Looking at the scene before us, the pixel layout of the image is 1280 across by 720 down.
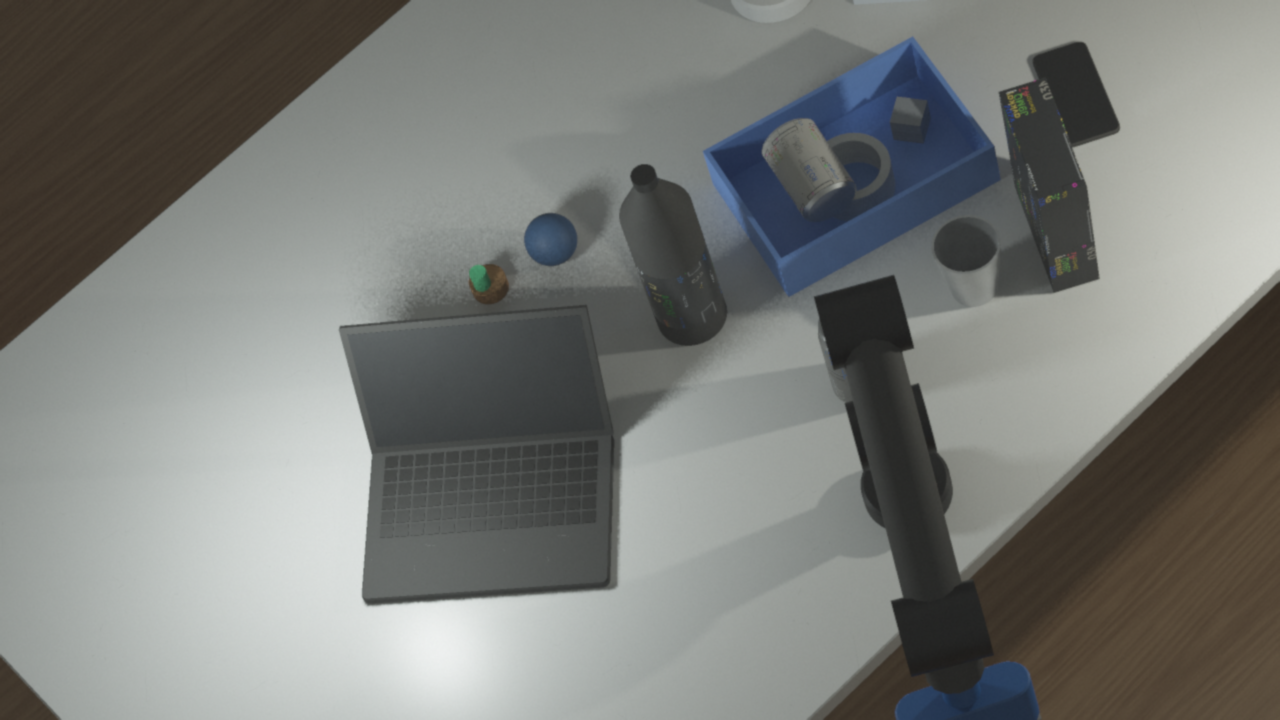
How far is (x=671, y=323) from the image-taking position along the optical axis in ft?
12.57

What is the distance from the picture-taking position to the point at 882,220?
12.627ft

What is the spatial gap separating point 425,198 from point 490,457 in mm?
408

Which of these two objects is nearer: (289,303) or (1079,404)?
(1079,404)

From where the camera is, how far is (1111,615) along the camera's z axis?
4491mm

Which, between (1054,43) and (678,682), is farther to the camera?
(1054,43)

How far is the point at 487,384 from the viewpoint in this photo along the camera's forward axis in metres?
3.79

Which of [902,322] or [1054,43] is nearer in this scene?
[902,322]

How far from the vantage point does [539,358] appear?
3.76 m

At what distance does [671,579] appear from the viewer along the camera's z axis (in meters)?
3.71

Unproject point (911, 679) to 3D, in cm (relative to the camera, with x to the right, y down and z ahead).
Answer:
(38.4, 45.2, 450.2)

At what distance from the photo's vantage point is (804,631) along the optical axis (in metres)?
3.65

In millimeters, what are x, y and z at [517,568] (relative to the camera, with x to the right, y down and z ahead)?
(-144, 246, 3747)

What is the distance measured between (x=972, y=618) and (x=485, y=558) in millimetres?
775

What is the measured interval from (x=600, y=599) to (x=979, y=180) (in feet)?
2.29

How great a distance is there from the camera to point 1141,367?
12.250 feet

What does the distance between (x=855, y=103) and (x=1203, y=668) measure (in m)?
1.01
